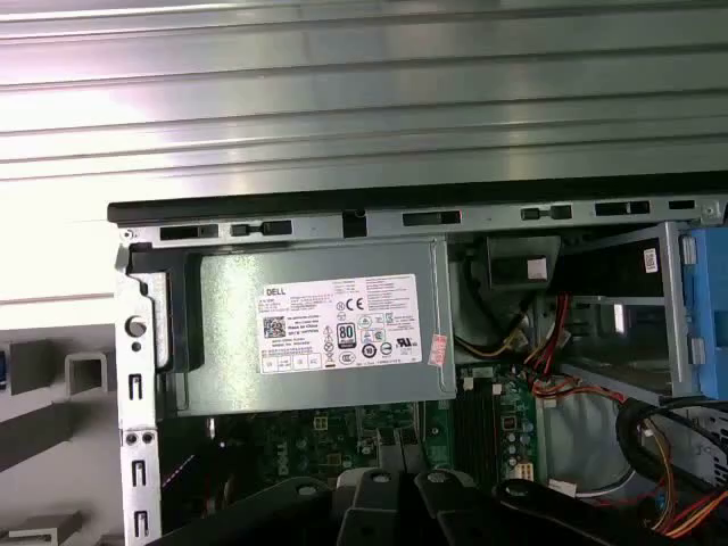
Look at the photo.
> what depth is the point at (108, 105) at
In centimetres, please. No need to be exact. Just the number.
38
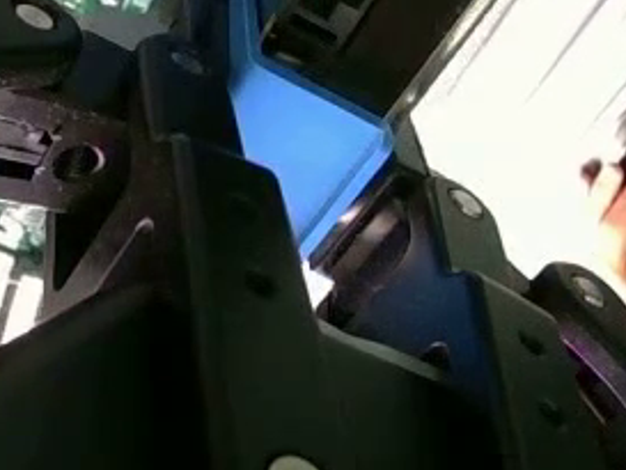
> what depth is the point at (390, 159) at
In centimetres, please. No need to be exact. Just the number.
14
